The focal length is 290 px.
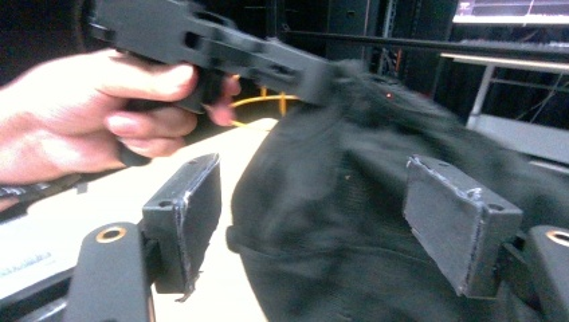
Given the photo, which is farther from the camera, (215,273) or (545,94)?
(545,94)

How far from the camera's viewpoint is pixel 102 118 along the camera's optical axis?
186 mm

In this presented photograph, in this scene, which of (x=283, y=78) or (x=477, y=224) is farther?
(x=283, y=78)

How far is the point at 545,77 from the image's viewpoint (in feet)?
4.96

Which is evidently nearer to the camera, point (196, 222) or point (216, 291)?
point (196, 222)

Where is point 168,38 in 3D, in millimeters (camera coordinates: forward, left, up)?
(149, 59, 63)

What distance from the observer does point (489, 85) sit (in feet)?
5.27

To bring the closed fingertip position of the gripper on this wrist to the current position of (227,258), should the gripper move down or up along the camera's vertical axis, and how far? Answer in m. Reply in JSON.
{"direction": "down", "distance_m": 0.128}

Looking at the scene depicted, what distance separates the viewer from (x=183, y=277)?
2.83 inches

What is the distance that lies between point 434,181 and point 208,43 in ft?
0.41

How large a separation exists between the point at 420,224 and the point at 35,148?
0.23m

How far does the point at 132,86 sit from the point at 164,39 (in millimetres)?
37

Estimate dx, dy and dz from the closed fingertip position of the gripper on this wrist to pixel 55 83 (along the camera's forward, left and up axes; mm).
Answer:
(63, 147, 53)

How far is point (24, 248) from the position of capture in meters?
0.41

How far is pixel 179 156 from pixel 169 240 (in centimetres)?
63.0

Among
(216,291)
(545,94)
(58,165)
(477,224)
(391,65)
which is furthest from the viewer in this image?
(391,65)

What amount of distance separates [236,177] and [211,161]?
1.637 feet

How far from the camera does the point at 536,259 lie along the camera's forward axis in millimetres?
58

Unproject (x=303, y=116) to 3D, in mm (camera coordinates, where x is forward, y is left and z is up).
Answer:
(176, -12, 27)

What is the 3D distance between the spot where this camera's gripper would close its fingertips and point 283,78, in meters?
0.07

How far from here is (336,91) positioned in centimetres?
16.8

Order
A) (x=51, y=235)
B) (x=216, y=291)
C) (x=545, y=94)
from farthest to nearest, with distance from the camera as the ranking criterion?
1. (x=545, y=94)
2. (x=51, y=235)
3. (x=216, y=291)

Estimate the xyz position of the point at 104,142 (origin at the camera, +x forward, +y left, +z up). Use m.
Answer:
(0.203, 0.126, 0.012)

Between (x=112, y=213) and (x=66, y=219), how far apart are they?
6.6cm

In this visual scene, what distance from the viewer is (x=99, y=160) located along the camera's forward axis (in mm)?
206

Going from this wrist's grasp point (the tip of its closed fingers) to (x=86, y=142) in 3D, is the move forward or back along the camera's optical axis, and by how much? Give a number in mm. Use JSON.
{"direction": "forward", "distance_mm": 85}

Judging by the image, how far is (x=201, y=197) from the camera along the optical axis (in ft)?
0.27
